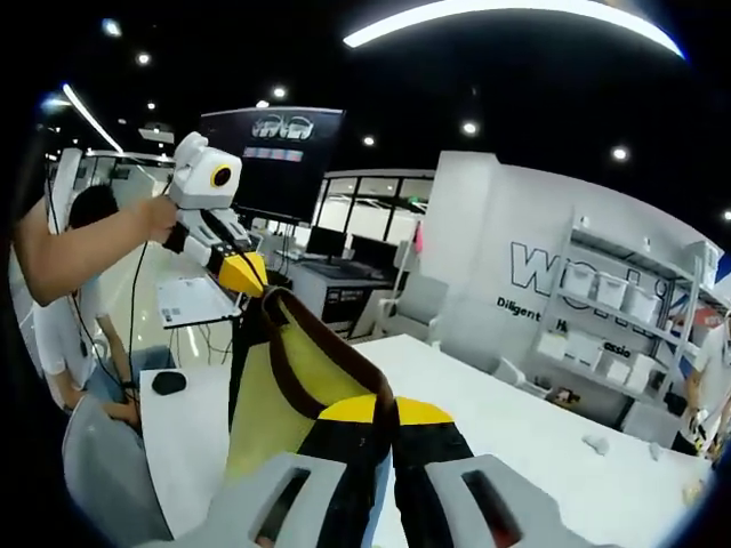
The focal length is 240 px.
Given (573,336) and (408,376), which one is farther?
(573,336)

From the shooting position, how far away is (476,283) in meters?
2.652

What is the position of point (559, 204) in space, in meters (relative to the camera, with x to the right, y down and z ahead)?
(1.978, -0.888, 2.008)

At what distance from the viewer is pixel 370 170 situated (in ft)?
14.443

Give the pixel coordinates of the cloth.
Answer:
(287, 378)

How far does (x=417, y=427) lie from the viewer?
7.7 cm

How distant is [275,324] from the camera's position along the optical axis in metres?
0.175

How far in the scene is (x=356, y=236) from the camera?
4.308m

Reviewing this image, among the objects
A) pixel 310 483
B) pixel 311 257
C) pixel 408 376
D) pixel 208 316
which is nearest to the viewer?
pixel 310 483

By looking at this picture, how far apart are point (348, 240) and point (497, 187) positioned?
9.294ft

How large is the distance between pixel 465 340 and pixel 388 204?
125.19 inches

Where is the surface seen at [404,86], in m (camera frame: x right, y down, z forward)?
(0.285, -2.231, 2.006)

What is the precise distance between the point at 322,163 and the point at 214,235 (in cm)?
46.5

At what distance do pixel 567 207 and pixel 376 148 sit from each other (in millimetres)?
3467

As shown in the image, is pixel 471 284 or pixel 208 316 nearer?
pixel 208 316

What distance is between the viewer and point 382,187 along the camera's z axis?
4235mm

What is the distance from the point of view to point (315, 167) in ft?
1.880

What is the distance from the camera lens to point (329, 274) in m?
2.414
